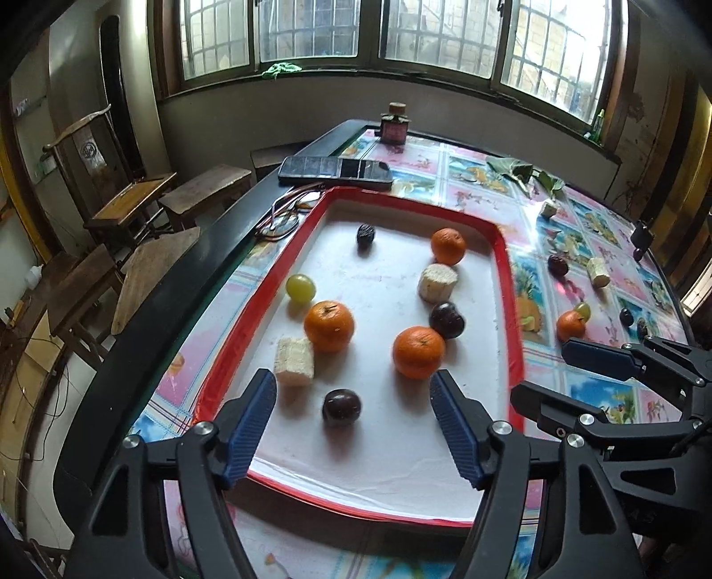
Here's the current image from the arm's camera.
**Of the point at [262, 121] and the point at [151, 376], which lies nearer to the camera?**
From the camera's viewpoint, the closer of the point at [262, 121] and the point at [151, 376] is the point at [151, 376].

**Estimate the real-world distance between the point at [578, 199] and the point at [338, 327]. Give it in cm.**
The 3D distance between the point at [578, 199] and the point at [338, 327] comes to 64.3 centimetres.

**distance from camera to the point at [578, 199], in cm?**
In this image, the depth of the point at [578, 199] is roughly 44.3 centimetres.

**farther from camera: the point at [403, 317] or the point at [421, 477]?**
Between the point at [421, 477] and the point at [403, 317], the one that lies farther from the camera is the point at [403, 317].

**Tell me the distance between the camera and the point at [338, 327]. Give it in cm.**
Along the camera's viewing axis, the point at [338, 327] is 18.0 centimetres out.

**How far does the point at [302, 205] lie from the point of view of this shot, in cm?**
The estimated depth of the point at [302, 205] from the camera is 32.0 centimetres.

